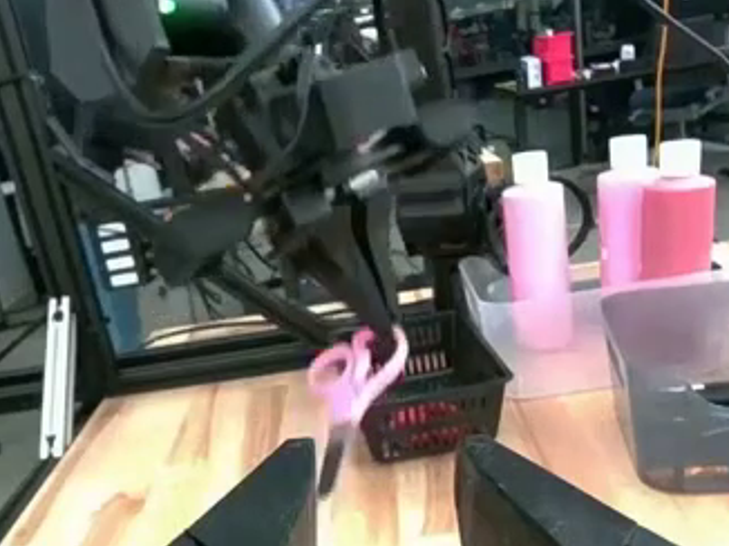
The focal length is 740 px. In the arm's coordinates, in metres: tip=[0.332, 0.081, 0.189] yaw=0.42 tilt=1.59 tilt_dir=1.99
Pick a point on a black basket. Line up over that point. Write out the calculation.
Black basket: at (423, 412)
Where the gripper would land: below the picture
Error right in the picture ≈ 0.019 m
Error up in the picture ≈ 0.352 m
Picture right, in the arm's axes = (cos(yaw), sin(yaw)) = (cos(0.42), sin(0.42)) = (0.913, 0.408)
Picture up, in the arm's axes = (-sin(yaw), cos(yaw)) = (-0.408, 0.913)
Move = error right × picture right + error up × picture up = 0.019 × (0.913, 0.408) + 0.352 × (-0.408, 0.913) = (-0.126, 0.329) m
Target = tip + move = (0.332, 0.081) + (-0.126, 0.329) = (0.206, 0.410) m
Distance to move = √((-0.126)² + 0.329²) = 0.352 m
Lined up before the move (within 0.02 m)? 0.352 ≥ 0.02, so no
